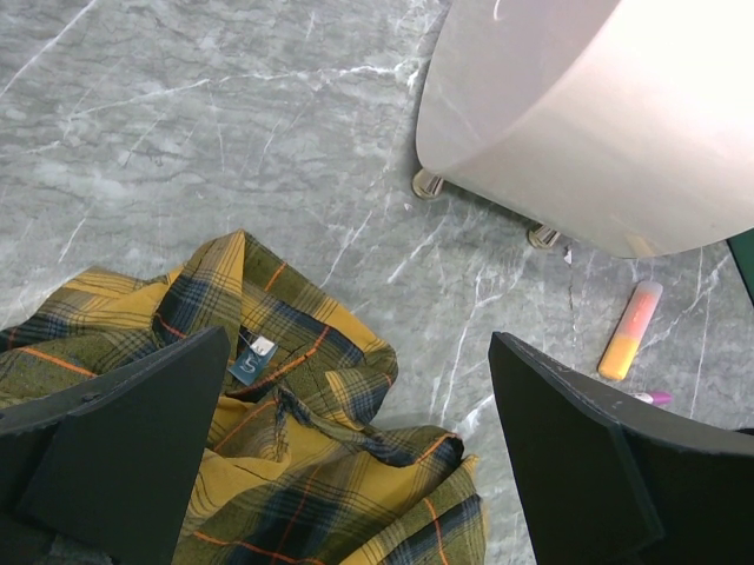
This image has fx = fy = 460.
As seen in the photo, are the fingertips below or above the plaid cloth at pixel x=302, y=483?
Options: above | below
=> above
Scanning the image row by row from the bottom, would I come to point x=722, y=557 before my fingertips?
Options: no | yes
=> yes
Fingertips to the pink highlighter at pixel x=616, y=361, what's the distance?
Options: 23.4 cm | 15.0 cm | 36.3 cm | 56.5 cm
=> 36.3 cm
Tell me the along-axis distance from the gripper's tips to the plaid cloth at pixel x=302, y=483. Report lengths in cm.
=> 0.6 cm.
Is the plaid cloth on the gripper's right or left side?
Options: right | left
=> left
